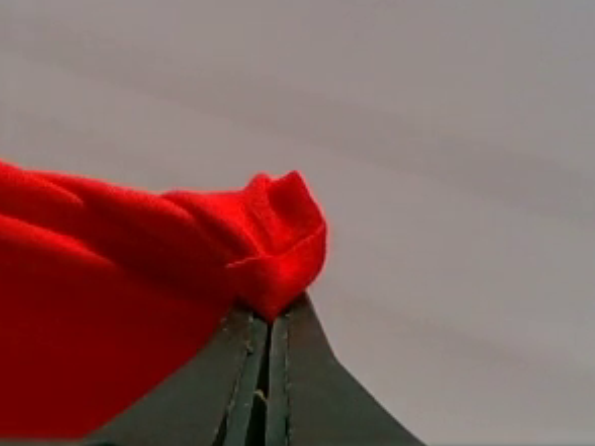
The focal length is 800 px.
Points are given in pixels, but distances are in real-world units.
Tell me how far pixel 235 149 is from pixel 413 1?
0.228 m

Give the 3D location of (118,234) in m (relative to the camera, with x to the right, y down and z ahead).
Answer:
(-0.032, 0.002, 0.143)

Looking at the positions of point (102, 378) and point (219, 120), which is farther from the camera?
point (219, 120)

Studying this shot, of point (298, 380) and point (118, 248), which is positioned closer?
point (298, 380)

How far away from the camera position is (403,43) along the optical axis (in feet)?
2.368

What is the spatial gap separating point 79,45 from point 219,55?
15.5cm

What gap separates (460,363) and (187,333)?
27.29 inches

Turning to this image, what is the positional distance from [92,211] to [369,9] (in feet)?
2.028

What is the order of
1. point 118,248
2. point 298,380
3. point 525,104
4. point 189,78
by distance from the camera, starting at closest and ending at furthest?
point 298,380
point 118,248
point 525,104
point 189,78

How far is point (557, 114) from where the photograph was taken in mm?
701

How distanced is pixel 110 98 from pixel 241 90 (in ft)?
0.481

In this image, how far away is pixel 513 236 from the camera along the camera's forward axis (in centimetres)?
74.6

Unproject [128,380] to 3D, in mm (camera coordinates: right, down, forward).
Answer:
(-32, 30, 151)

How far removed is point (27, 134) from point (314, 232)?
0.791 metres

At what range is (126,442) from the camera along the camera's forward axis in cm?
7.6

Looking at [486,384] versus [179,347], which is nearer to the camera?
[179,347]

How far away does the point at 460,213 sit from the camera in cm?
75.5

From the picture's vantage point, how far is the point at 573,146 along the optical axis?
705 millimetres

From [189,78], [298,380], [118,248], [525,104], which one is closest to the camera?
[298,380]

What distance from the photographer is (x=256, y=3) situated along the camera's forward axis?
751mm

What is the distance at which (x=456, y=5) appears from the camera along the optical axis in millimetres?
698

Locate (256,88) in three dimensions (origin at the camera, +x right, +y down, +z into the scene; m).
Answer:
(-0.040, -0.132, 0.777)

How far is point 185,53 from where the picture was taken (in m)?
0.787
